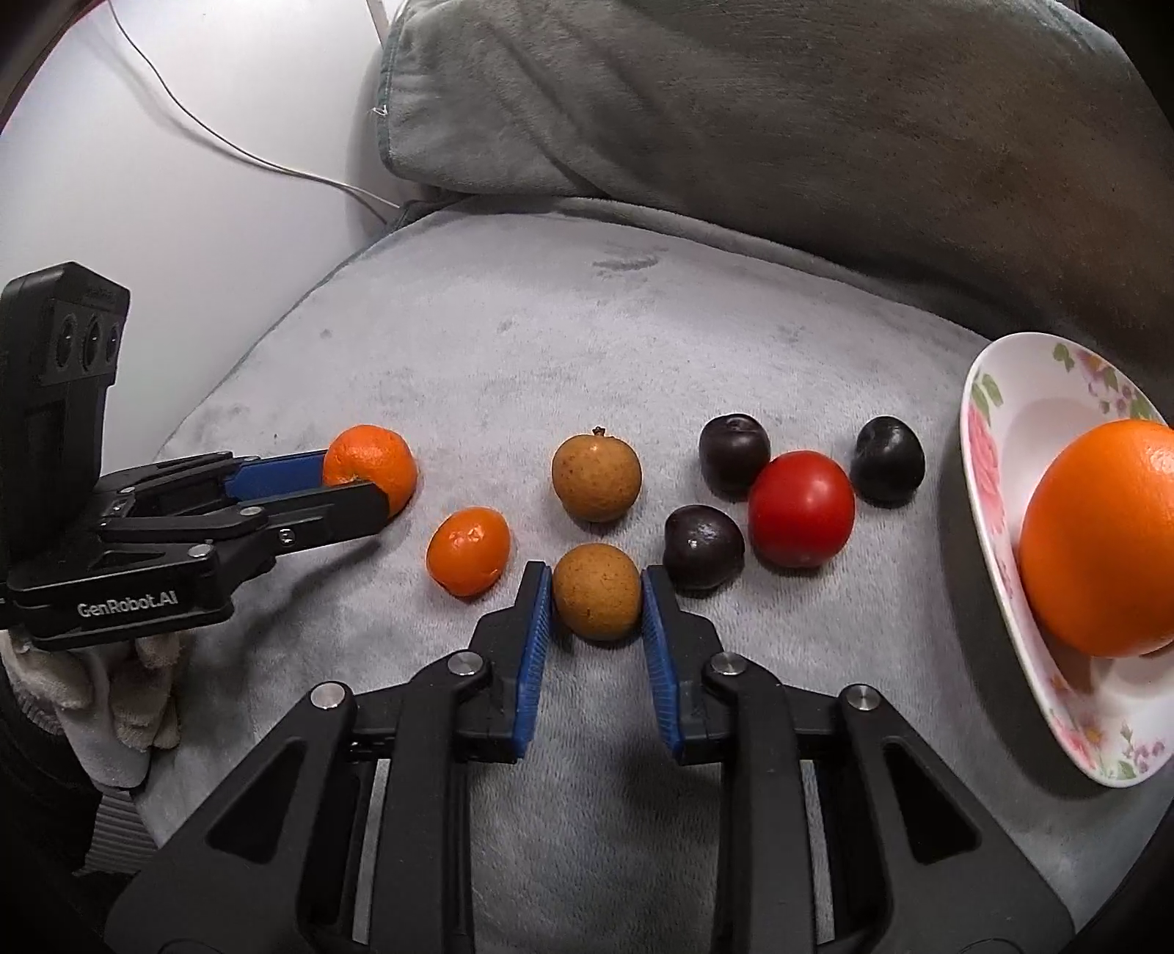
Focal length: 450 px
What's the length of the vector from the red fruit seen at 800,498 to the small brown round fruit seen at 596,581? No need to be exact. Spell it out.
Two inches.
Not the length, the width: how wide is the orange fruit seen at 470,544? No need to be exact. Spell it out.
One inch.
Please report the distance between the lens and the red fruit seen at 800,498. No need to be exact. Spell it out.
Four inches.
